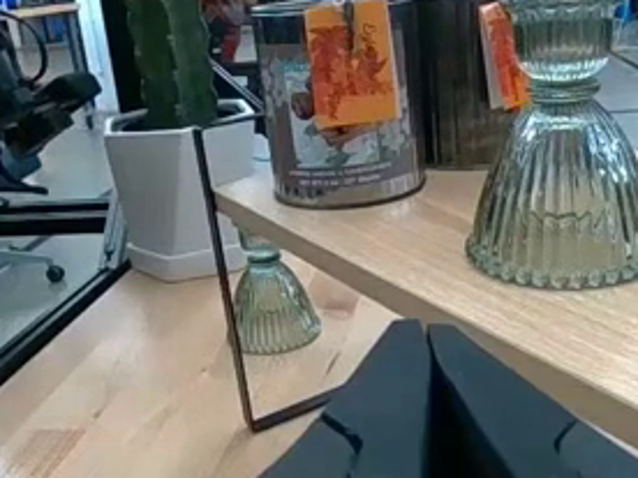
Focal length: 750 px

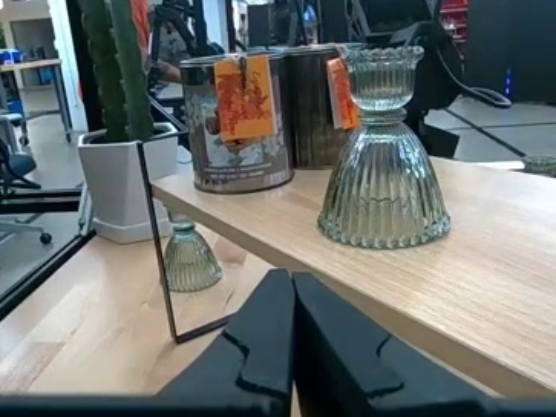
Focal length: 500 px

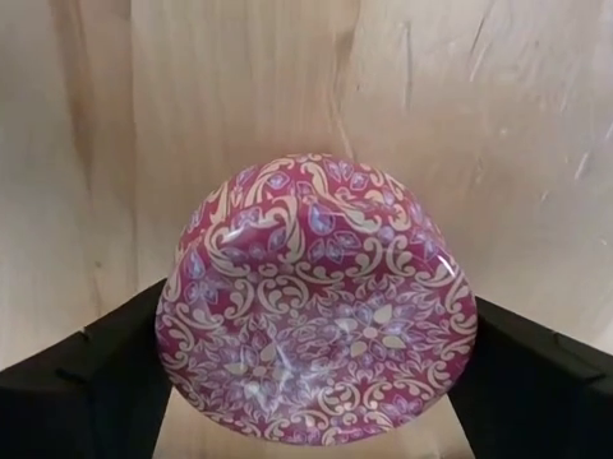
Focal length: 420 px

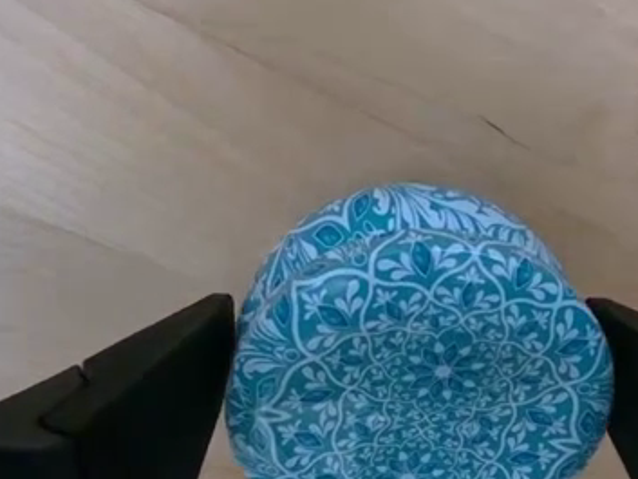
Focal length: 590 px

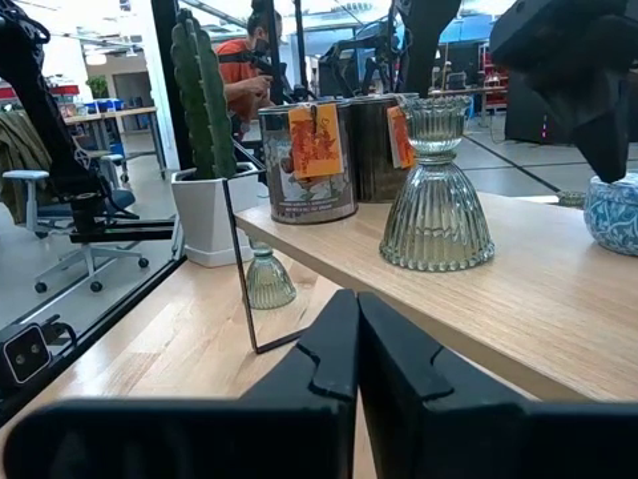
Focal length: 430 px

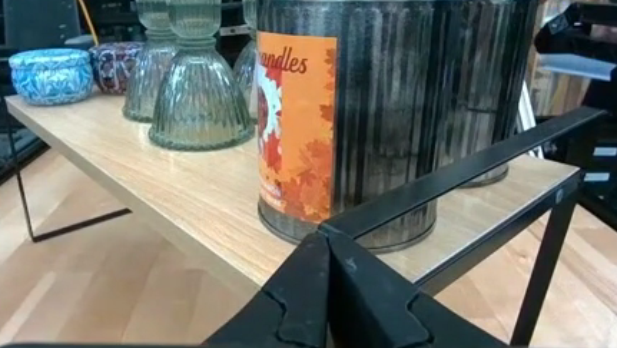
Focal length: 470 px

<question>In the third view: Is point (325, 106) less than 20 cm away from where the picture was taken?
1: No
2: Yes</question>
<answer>2</answer>
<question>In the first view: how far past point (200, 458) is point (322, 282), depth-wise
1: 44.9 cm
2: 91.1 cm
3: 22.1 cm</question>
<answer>3</answer>
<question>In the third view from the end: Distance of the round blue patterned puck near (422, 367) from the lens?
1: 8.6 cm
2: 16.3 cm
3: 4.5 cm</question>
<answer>1</answer>
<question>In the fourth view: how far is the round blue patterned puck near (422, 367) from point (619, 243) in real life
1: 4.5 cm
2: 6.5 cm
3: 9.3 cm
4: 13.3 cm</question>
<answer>2</answer>
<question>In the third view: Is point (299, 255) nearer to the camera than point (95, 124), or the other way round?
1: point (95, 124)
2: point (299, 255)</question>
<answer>2</answer>
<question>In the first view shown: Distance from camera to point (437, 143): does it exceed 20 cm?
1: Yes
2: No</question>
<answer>1</answer>
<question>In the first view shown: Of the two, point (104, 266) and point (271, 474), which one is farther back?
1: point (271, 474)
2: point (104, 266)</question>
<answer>2</answer>
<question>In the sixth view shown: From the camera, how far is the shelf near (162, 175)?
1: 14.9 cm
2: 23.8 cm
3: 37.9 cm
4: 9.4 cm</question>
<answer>2</answer>
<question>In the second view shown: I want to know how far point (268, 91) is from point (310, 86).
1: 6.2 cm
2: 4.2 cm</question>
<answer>1</answer>
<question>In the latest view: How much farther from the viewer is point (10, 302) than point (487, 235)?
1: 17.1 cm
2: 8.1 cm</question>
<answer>1</answer>
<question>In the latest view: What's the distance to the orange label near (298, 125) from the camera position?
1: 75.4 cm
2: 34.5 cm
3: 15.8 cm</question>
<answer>3</answer>
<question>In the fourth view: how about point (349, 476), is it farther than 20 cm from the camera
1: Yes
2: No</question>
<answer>2</answer>
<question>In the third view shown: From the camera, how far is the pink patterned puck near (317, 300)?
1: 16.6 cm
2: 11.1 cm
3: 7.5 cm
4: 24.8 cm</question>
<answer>3</answer>
